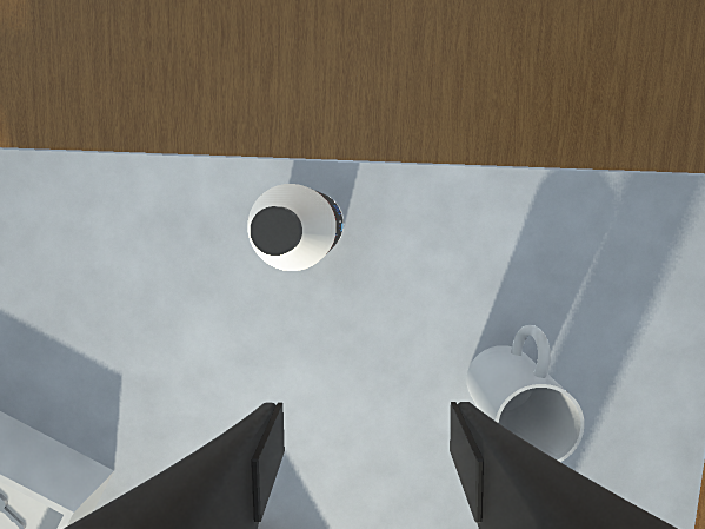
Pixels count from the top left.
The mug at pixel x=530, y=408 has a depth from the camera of 411 millimetres.
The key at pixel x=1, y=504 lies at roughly 461 millimetres from the camera.
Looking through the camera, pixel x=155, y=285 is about 428 millimetres away.
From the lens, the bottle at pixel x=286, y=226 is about 241 millimetres away.
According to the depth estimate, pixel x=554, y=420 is 370 millimetres from the camera.
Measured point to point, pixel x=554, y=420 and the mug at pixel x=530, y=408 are 42 millimetres apart.
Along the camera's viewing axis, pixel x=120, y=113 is 1233 millimetres out.
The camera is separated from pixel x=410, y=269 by 415 millimetres.
